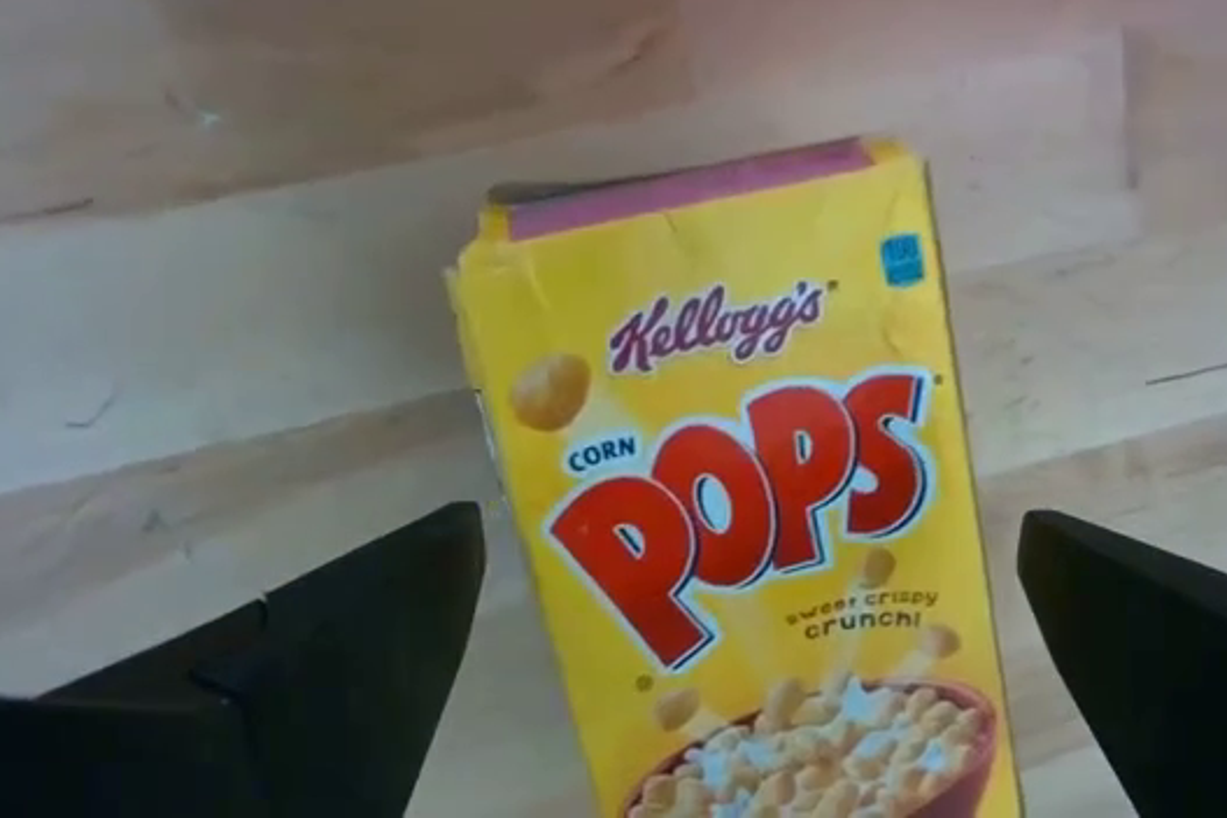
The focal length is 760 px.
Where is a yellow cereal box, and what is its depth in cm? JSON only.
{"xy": [704, 320], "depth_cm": 11.1}
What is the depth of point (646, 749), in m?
0.12
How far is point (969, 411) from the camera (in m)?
0.17
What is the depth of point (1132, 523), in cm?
17.8
